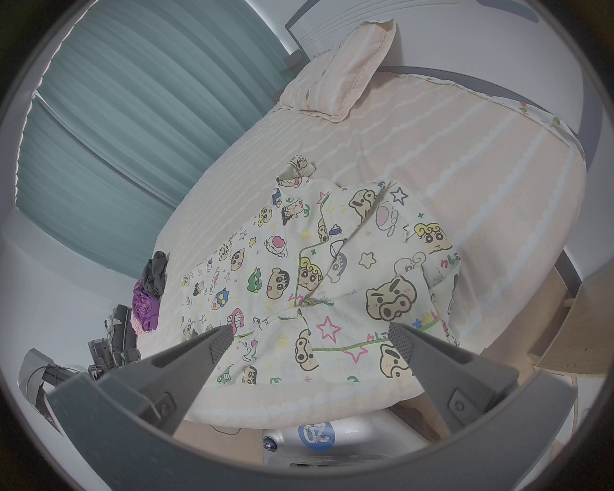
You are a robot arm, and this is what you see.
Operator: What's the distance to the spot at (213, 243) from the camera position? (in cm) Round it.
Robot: The range from the camera to the spot at (213, 243) is 47 centimetres.
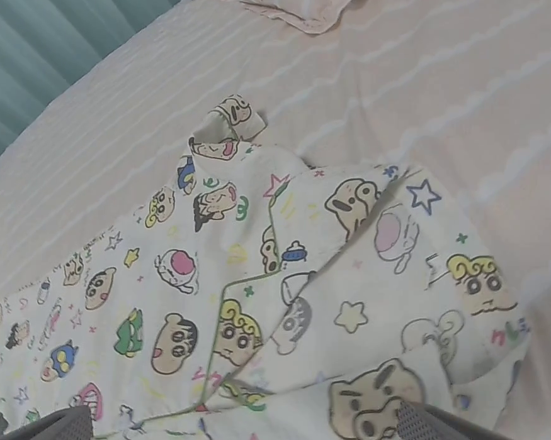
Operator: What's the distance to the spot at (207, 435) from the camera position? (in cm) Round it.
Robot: The range from the camera to the spot at (207, 435) is 18 centimetres.
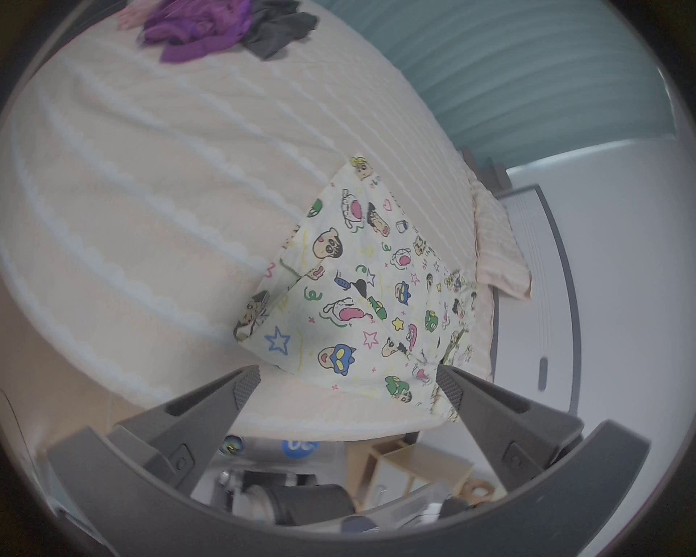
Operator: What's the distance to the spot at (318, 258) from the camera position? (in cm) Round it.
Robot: The range from the camera to the spot at (318, 258) is 22 centimetres.
